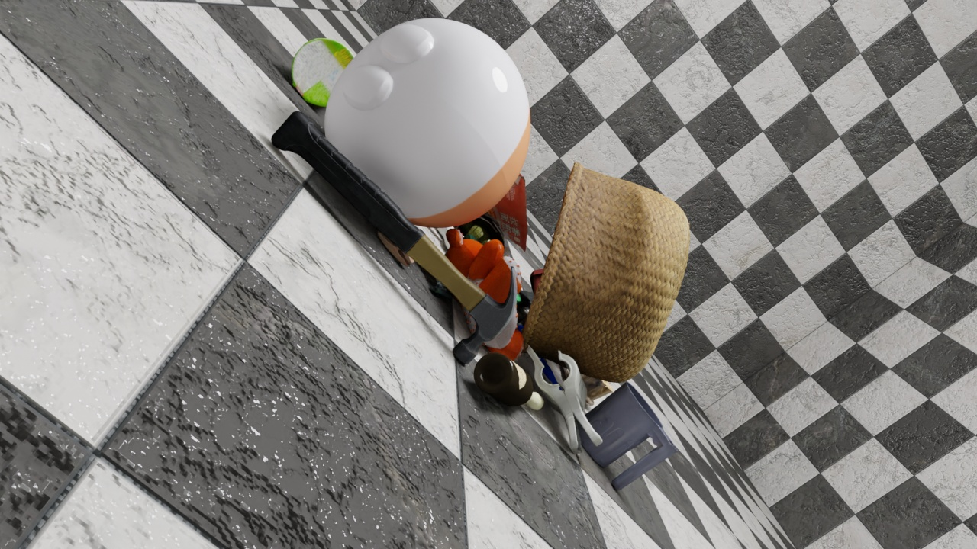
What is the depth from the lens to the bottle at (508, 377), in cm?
83.3
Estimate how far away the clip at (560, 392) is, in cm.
94.4
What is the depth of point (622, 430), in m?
0.972
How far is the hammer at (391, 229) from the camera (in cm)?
78.2
